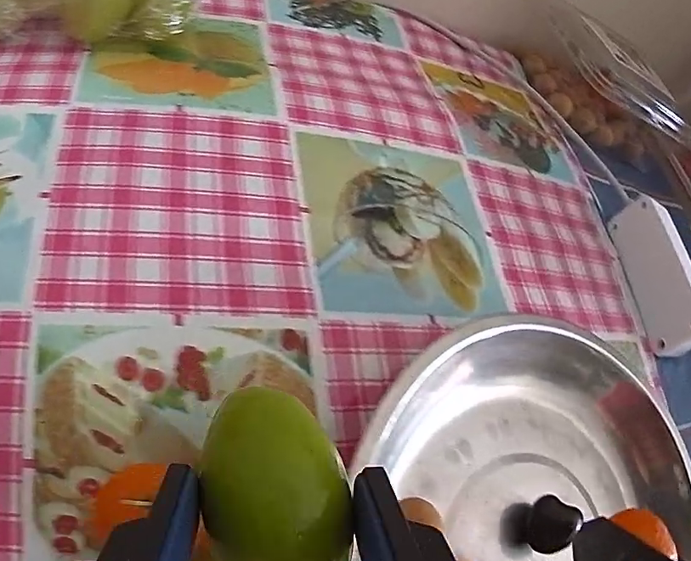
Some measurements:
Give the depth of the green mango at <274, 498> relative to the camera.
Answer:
104 mm.
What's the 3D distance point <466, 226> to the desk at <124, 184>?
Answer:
191 mm.
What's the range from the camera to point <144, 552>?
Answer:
77 mm.
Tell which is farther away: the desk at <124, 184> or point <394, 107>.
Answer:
Point <394, 107>.
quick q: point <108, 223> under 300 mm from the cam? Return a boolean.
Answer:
True
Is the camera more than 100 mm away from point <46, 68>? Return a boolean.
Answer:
True
